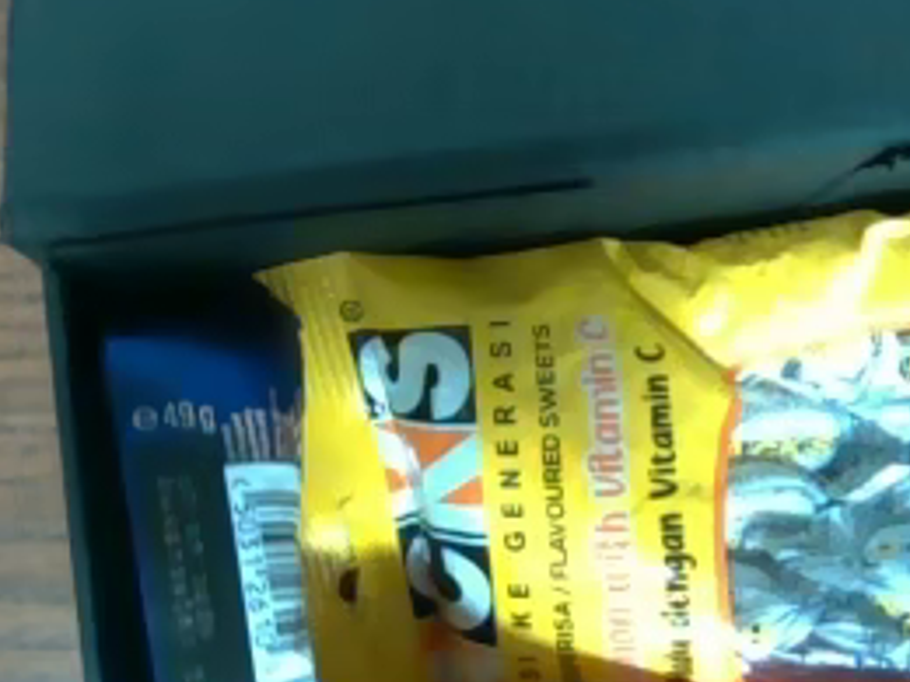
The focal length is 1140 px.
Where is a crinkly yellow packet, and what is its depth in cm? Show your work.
Pixel: (841, 445)
Endpoints: (810, 222), (883, 678)
Size in pixels = sqrt((883 - 810)^2 + (678 - 222)^2) = 462 px
Physical size: about 6.9 cm
Depth = focal length * physical size / size in pixels = 1140 * 6.9 / 462 = 17.0 cm
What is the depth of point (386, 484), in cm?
17.8
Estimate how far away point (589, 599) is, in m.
0.171
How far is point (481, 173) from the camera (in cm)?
15.5
